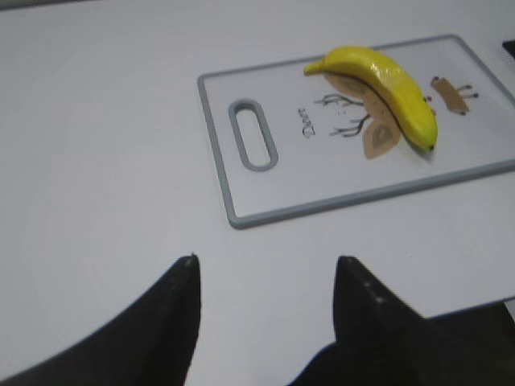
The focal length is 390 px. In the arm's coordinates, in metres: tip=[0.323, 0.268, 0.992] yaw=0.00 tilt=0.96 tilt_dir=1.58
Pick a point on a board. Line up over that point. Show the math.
Board: at (241, 217)
Spot straight below the gripper: below the image
Offset right in the image ≈ -0.023 m
Offset up in the image ≈ 0.152 m
Image right, in the arm's axes = (cos(yaw), sin(yaw)) = (cos(0.00), sin(0.00)) = (1.000, 0.000)
Image up, in the arm's axes = (-sin(yaw), cos(yaw)) = (0.000, 1.000)
Move = offset right × image right + offset up × image up = -0.023 × (1.000, 0.000) + 0.152 × (0.000, 1.000) = (-0.023, 0.152) m
New position = tip + move = (0.323, 0.268) + (-0.023, 0.152) = (0.300, 0.420) m
Distance to move = √((-0.023)² + 0.152²) = 0.154 m
Lined up to begin with (within 0.02 m)? 0.154 ≥ 0.02, so no
